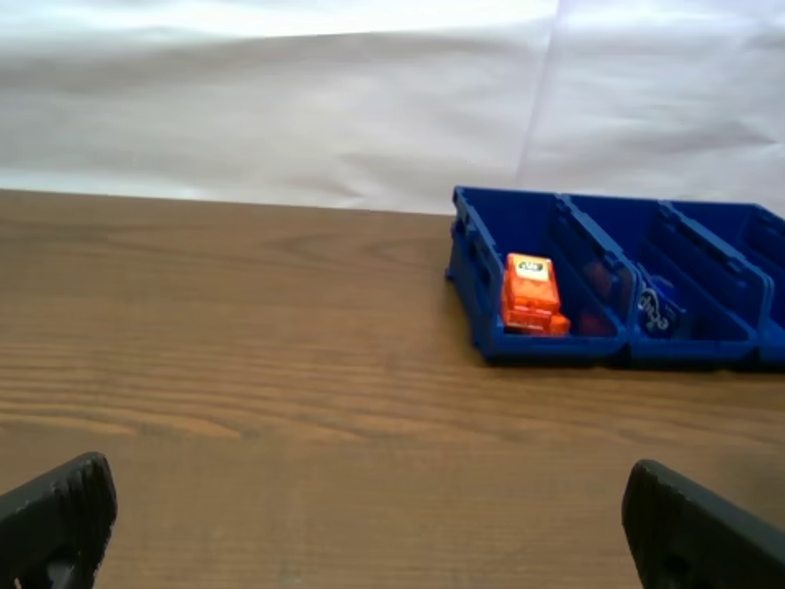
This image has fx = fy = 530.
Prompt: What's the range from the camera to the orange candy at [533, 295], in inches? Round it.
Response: 16 in

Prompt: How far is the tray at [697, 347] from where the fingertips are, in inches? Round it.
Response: 15 in

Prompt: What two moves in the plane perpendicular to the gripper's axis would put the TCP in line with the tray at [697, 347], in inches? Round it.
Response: right 9 in, down 5 in

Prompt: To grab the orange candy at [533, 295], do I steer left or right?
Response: right

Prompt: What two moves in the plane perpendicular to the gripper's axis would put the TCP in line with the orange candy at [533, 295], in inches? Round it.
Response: right 5 in, down 4 in

